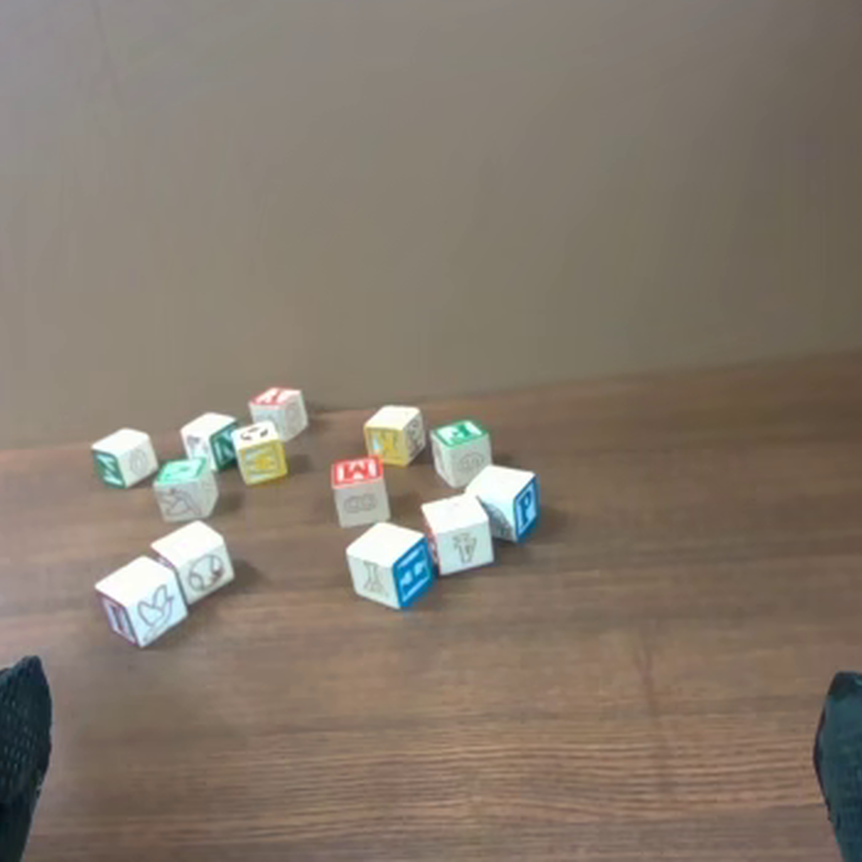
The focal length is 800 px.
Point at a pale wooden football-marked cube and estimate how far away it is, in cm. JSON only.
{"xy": [138, 590], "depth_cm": 40.6}
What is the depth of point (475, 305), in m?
0.61
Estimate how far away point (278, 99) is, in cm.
54.7
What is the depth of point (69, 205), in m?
0.58
